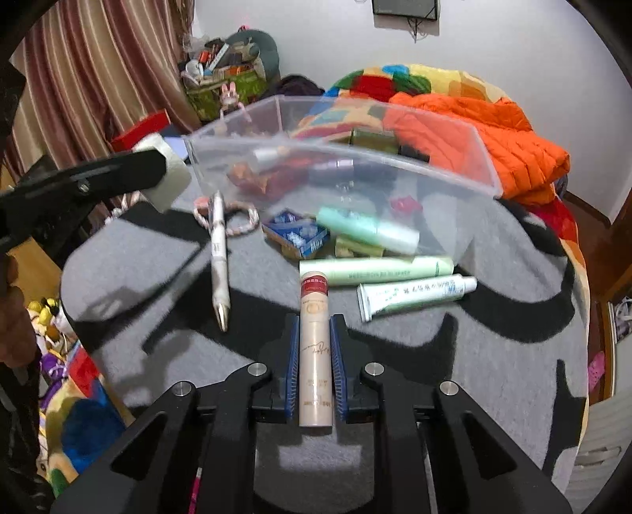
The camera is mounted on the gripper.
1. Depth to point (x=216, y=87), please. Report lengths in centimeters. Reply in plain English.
Looks like 131.7 cm.
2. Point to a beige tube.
(x=315, y=348)
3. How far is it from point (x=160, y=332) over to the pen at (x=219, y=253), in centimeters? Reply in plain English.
Around 7.3 cm.
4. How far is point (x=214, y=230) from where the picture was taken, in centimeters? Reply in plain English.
I'd say 18.6 cm.
